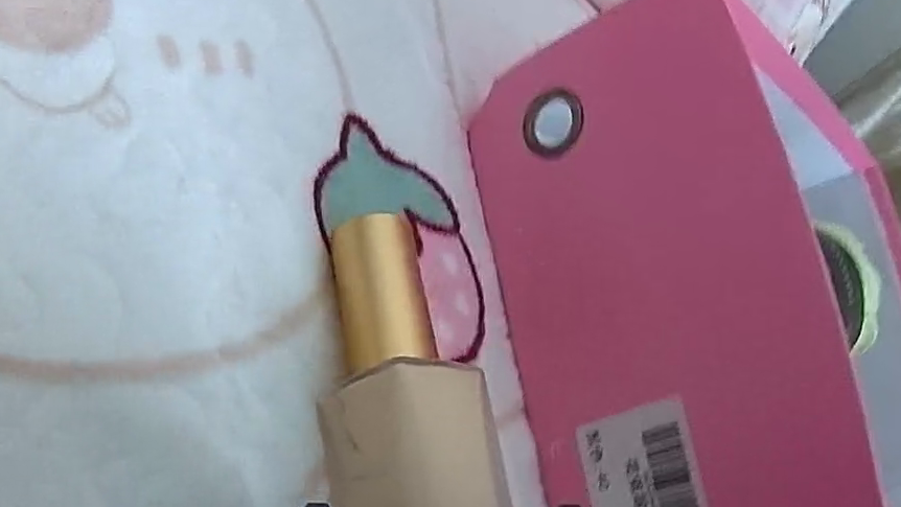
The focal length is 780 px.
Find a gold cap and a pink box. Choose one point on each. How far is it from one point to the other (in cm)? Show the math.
Gold cap: pixel (377, 269), depth ≈ 20.3 cm
Pink box: pixel (725, 344), depth ≈ 21.5 cm
Gap across the image ≈ 10.1 cm
Depth gap = 21.5 − 20.3 = 1.2 cm
Straight-line distance = √(gap across the image² + depth gap²) = √(10.1² + 1.2²) = 10.2 cm
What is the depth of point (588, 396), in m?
0.25
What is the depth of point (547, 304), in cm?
26.0
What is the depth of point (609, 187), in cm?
24.5
